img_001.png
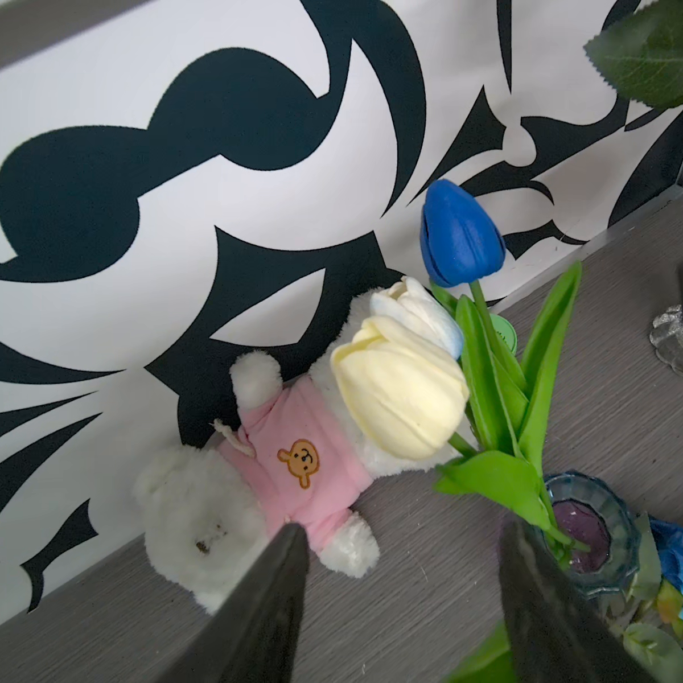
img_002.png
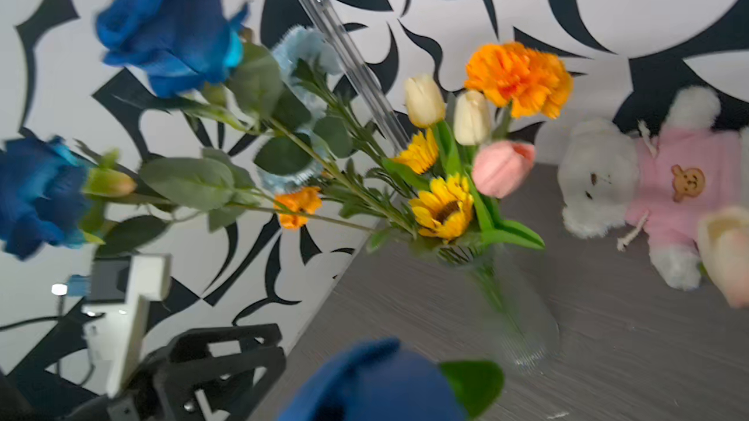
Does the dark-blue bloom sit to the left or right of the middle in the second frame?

Left

